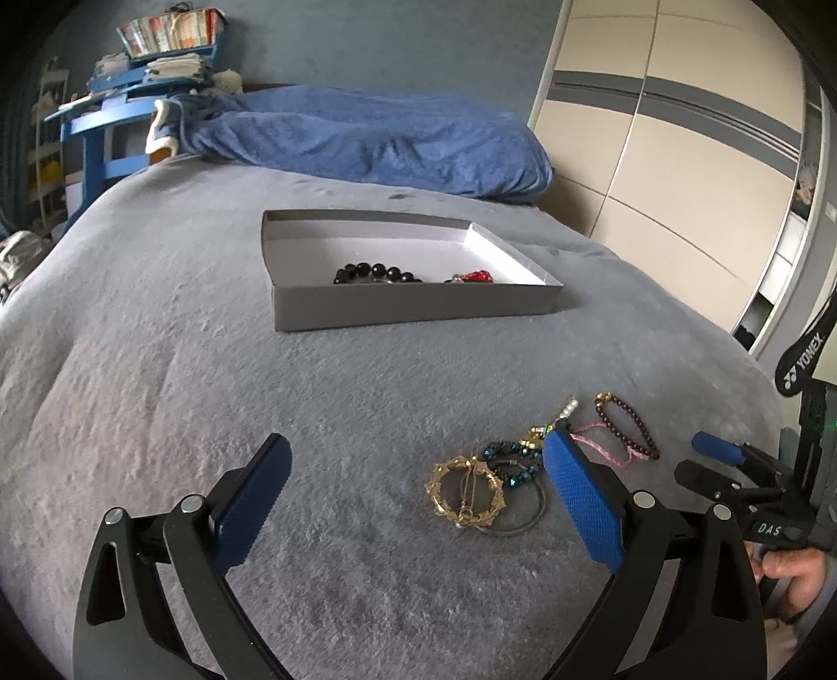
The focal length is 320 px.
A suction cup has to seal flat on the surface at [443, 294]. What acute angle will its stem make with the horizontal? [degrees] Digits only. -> 2
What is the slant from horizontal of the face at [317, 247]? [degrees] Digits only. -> 3
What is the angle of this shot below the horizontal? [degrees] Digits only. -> 35
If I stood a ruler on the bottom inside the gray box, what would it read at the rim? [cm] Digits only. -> 3.4
